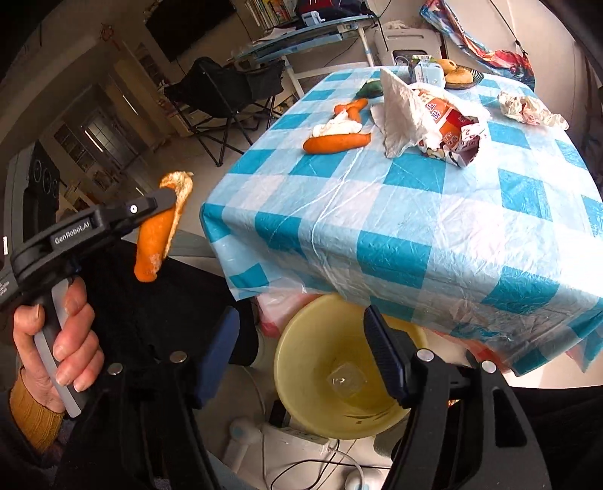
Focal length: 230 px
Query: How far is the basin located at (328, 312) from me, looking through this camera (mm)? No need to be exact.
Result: About 361 mm from the camera.
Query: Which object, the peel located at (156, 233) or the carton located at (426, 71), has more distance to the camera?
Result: The carton.
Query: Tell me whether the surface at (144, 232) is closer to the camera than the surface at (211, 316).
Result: Yes.
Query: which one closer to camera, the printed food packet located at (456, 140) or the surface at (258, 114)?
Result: Closer: the printed food packet located at (456, 140)
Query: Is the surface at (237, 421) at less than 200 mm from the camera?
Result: No.
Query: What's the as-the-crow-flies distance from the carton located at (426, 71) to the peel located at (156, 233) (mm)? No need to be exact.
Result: I'd say 394 mm.
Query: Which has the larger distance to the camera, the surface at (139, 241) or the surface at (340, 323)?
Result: The surface at (340, 323) is deeper.
